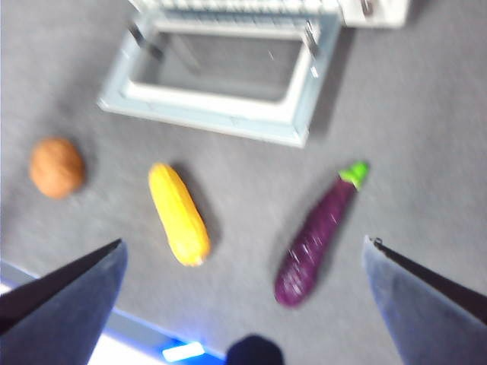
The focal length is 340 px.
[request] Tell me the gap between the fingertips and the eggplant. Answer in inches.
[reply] 9.0
